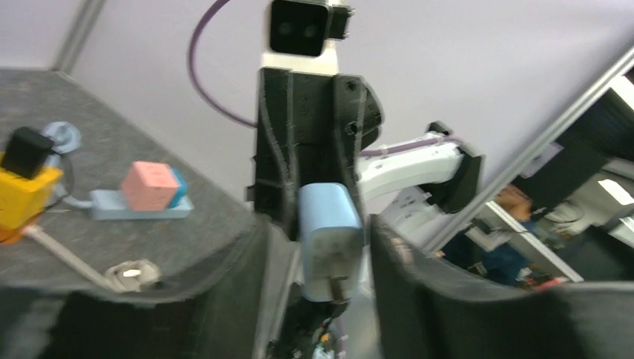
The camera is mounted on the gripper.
how far forward must the claw go to be level with the yellow cube
Report lengths in cm. -> 13.4 centimeters
Left/right offset of the yellow cube with respect to the end effector? Report lengths in cm. -> 32.4 centimeters left
